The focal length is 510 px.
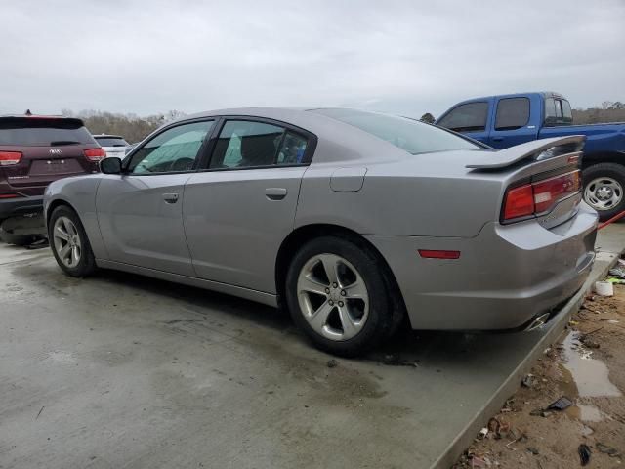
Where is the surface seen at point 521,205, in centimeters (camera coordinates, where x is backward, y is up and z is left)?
(-239, 14, -99)

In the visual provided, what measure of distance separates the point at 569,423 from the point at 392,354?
0.96 m

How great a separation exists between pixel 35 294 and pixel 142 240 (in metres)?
1.17

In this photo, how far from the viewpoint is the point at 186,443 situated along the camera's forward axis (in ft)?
7.10

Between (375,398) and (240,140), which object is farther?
(240,140)

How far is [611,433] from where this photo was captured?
90.0 inches

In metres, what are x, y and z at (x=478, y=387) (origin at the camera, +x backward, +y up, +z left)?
(-2.53, -0.76, -0.82)

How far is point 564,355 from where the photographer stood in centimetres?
308

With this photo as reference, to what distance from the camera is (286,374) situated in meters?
2.74

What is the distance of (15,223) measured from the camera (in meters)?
6.43

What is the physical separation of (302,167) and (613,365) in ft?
6.99

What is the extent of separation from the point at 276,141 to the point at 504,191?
1.48 meters

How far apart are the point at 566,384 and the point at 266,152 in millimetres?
2185

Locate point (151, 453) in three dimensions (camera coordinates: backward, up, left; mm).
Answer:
(-2102, -907, 665)

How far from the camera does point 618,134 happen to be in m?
6.65

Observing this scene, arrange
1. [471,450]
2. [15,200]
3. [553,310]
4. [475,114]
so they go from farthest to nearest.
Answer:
[475,114]
[15,200]
[553,310]
[471,450]

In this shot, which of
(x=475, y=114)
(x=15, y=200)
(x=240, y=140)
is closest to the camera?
(x=240, y=140)

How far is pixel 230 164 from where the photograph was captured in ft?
11.2

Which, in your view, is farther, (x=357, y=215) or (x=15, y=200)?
(x=15, y=200)

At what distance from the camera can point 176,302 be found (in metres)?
4.01

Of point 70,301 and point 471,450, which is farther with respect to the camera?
point 70,301

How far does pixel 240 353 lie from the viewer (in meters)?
3.03

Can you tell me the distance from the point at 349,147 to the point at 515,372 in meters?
1.49
